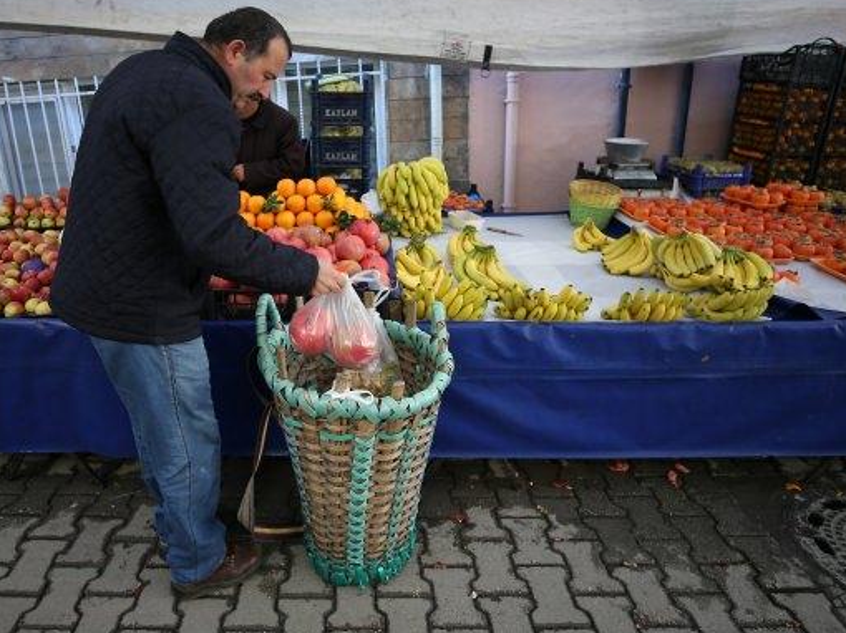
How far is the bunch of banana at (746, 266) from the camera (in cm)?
322.9
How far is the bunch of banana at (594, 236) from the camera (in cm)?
417.2
